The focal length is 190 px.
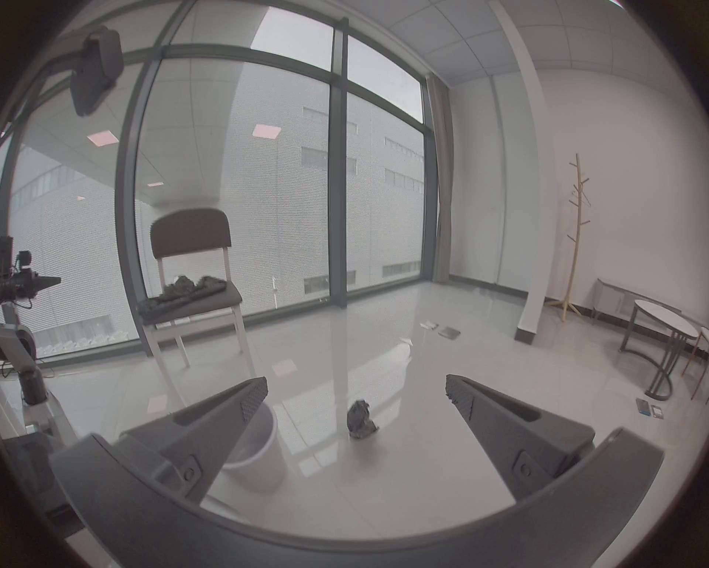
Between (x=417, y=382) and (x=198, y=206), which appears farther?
(x=198, y=206)

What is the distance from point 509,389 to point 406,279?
176.6cm

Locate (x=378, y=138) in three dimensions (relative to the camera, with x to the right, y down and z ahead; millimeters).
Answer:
(260, -1503, 1667)

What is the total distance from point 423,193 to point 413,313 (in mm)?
1662

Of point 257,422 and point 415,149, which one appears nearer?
point 257,422

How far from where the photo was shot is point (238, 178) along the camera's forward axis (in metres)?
1.077

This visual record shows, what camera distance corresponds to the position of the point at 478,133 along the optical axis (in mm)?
1803

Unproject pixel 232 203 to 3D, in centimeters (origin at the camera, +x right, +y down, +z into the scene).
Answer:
(-81.7, -54.4, 109.7)

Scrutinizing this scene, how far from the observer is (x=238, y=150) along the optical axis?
3.342 ft

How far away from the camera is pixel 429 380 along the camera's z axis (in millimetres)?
815

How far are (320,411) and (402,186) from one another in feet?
7.308

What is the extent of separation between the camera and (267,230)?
4.230 feet

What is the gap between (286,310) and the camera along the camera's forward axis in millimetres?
1436

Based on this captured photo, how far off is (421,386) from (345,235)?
1193mm

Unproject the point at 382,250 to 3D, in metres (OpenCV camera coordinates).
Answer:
(0.315, -0.369, 2.025)

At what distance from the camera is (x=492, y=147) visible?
1.739 meters

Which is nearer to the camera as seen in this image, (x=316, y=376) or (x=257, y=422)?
(x=257, y=422)

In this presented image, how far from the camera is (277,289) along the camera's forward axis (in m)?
1.433

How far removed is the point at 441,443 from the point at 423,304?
133.5cm

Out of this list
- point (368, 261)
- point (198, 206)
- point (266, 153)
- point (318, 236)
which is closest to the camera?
point (198, 206)

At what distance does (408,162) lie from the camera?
201.1cm

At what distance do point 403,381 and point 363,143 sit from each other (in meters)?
1.957

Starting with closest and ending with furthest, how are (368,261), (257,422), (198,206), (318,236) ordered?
(257,422) < (198,206) < (318,236) < (368,261)
